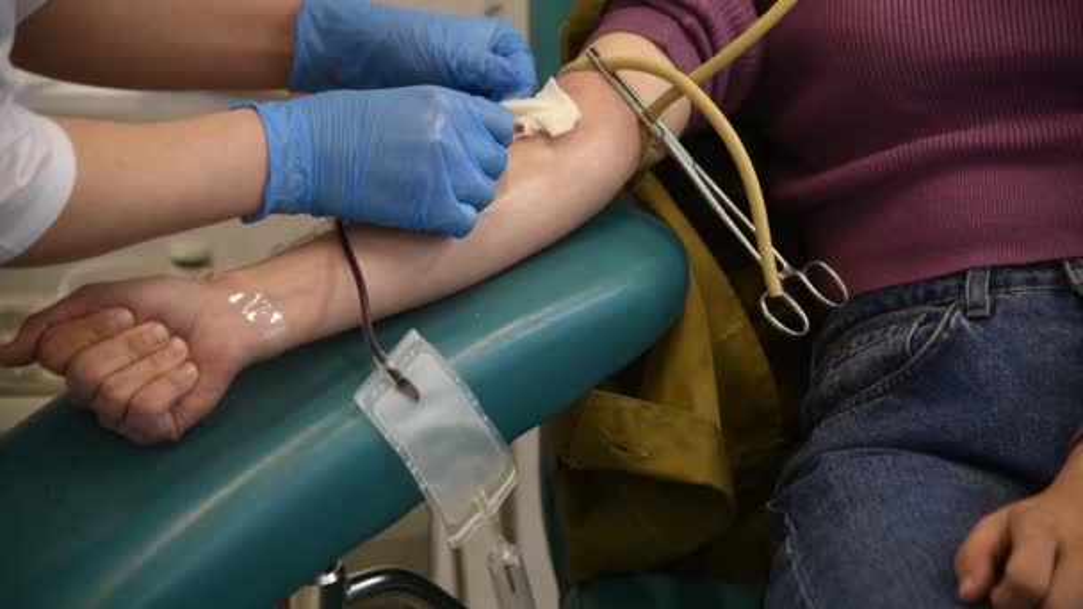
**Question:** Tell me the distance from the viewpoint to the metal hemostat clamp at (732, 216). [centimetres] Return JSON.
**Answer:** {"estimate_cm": 114.3}

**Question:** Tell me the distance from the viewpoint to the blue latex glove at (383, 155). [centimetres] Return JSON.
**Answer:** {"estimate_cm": 95.3}

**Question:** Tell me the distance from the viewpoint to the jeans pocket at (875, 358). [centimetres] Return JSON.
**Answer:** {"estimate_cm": 107.5}

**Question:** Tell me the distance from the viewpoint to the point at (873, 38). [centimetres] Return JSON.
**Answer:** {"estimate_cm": 109.5}

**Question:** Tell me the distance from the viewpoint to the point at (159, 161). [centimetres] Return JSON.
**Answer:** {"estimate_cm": 88.9}

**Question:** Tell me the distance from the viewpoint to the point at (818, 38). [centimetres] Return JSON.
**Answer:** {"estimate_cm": 111.3}

